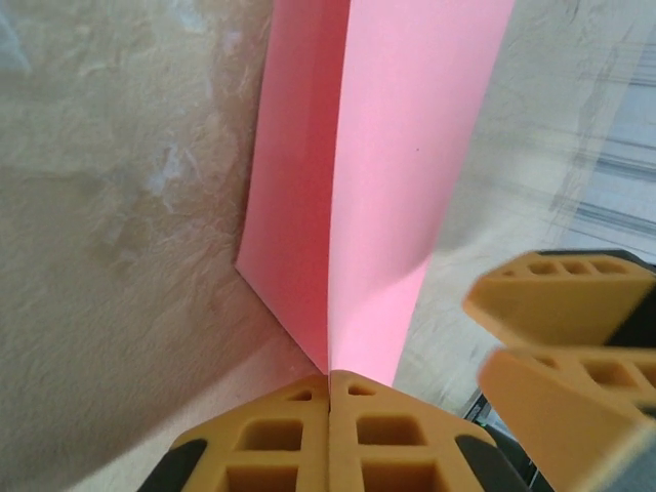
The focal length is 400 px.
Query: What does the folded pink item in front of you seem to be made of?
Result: Paper or thin card
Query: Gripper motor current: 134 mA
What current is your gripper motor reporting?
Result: My gripper motor is reporting 134 mA.
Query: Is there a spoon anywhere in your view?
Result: No, I can't see a spoon.
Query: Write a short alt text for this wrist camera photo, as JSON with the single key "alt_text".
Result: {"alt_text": "Orange gripper fingers near a folded pink sheet on a pale, textured surface"}
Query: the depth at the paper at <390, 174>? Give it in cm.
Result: 11.9
